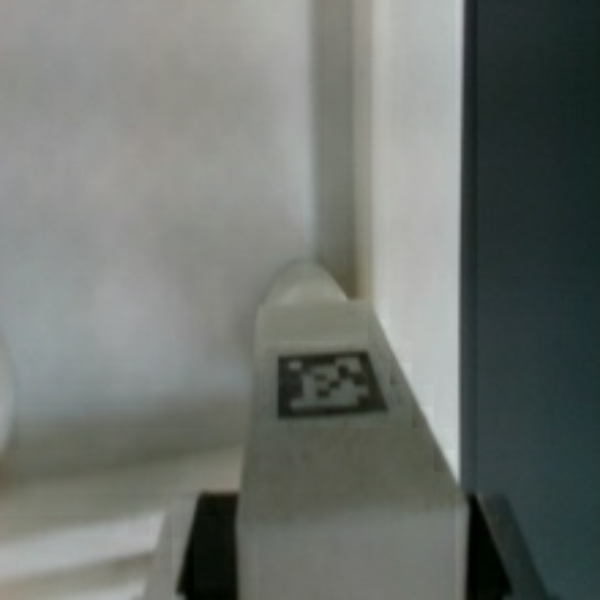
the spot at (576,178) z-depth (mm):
156
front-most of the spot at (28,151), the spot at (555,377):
spot at (28,151)
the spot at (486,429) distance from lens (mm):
162
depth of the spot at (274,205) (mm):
144
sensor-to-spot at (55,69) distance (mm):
134
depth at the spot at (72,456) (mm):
146
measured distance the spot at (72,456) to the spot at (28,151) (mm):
57
